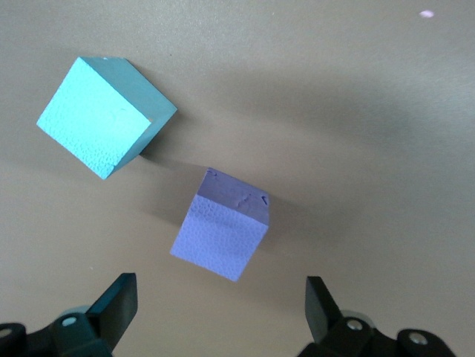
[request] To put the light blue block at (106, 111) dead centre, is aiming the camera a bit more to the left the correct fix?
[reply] yes
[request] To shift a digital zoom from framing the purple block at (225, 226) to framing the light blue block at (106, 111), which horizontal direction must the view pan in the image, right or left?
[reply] left
